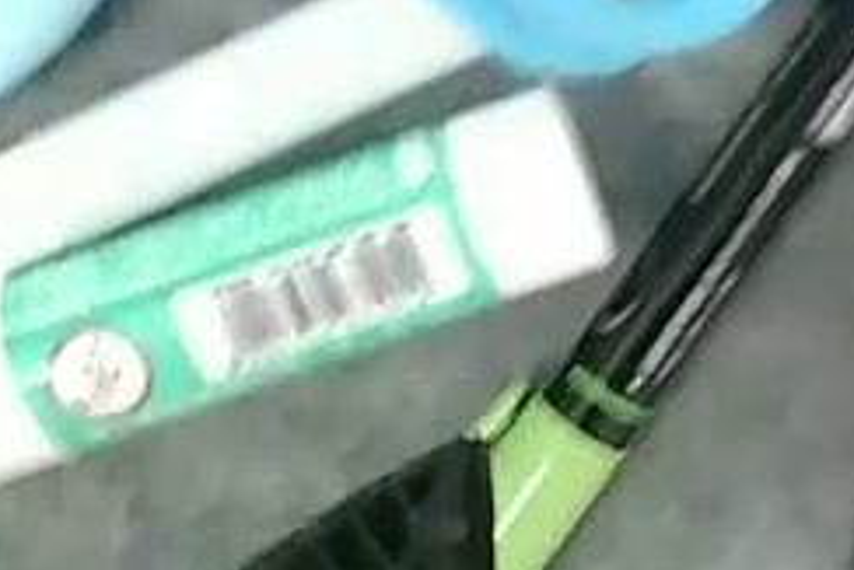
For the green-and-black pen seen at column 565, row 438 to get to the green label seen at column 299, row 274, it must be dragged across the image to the left.
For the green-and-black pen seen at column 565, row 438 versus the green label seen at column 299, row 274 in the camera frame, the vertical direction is down.
